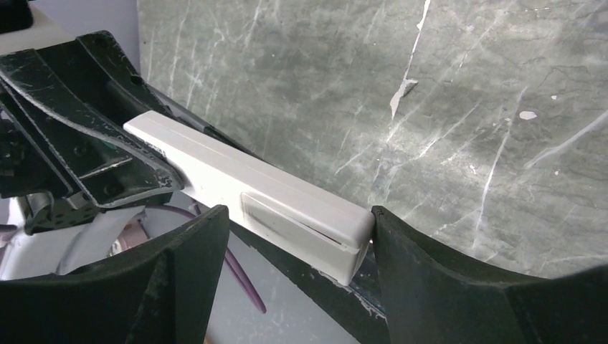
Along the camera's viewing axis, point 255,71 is 35 cm out.
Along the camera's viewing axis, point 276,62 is 32 cm out.
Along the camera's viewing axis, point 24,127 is 19 cm out.
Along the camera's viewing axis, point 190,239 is 10 cm out.
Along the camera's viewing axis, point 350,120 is 28 cm out.
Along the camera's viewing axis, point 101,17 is 52 cm out.
